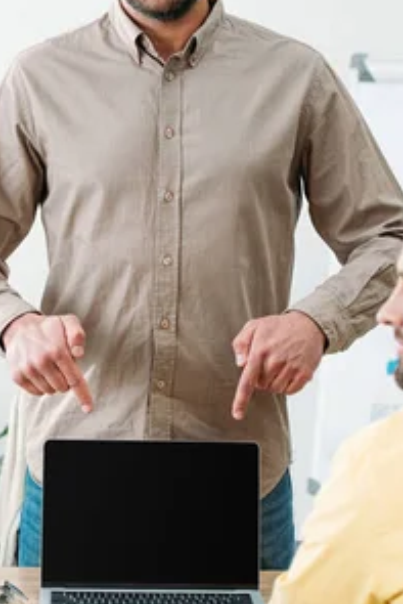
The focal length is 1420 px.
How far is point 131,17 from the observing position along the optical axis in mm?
2265

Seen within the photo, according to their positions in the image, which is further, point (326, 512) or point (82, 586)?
point (82, 586)

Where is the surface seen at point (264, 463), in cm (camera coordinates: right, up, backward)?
(10, -25, -220)

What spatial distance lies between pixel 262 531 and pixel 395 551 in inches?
31.9

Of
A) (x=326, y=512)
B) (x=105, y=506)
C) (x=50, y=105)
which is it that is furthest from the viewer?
(x=50, y=105)

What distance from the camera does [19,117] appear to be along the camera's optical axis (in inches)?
89.8

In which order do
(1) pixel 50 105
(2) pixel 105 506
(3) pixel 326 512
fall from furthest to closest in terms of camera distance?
(1) pixel 50 105
(2) pixel 105 506
(3) pixel 326 512

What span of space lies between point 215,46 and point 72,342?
62cm

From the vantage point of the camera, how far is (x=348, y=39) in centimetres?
400

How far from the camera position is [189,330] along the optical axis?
2190 millimetres

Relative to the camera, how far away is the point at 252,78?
2278 millimetres

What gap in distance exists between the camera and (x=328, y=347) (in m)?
2.11

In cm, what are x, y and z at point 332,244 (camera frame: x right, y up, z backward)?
(22, 10, -239)

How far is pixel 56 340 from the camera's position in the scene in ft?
6.44

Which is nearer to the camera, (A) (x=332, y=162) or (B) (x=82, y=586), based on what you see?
(B) (x=82, y=586)

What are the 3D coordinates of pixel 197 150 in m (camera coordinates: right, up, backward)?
(-0.01, 0.24, -2.21)

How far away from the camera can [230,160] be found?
2209 mm

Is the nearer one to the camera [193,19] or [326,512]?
[326,512]

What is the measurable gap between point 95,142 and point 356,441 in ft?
3.04

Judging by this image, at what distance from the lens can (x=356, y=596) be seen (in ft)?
4.68

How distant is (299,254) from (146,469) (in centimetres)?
215

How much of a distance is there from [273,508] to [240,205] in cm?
47

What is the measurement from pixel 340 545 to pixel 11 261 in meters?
2.73
